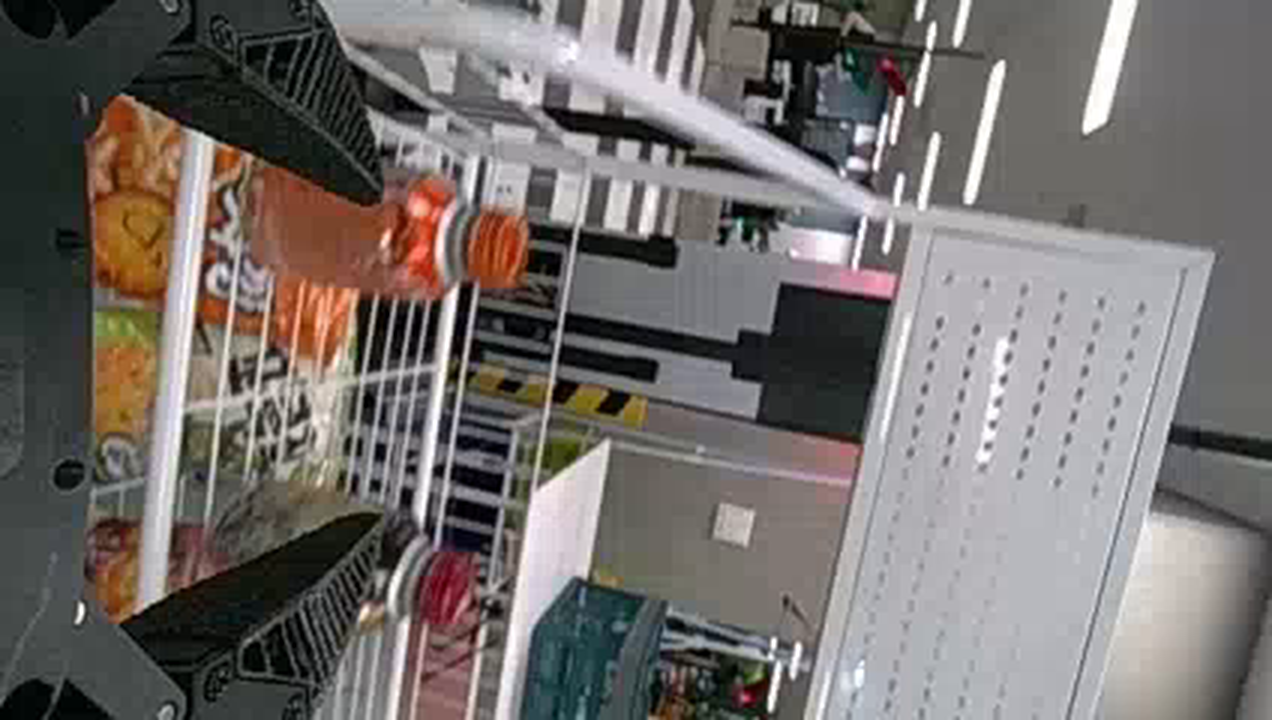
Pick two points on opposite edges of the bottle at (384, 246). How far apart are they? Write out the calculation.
Physical span ≈ 4.5 cm
Endpoints: (381, 291), (389, 193)
Span in pixels = √((389 − 381)² + (291 − 193)²) = 98 px
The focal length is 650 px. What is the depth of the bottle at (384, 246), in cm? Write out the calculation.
Distance = focal length × physical span ÷ span in pixels = 650 × 4.5 ÷ 98 = 29.8 cm
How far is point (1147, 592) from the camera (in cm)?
191.3
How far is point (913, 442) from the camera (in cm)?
46.6
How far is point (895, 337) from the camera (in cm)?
46.2
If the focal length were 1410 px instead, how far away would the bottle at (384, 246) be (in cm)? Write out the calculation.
Distance = focal length × physical span ÷ span in pixels = 1410 × 4.5 ÷ 98 = 64.7 cm
